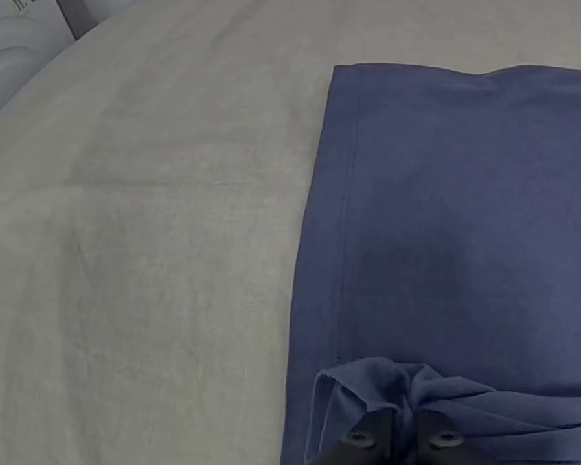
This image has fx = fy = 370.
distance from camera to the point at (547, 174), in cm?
13.9 cm
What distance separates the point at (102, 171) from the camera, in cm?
25.0 cm
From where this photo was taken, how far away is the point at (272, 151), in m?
0.202 m
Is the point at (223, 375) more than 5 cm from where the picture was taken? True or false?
true
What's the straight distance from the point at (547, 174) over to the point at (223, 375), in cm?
16.7 cm
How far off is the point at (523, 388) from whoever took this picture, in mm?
95 mm
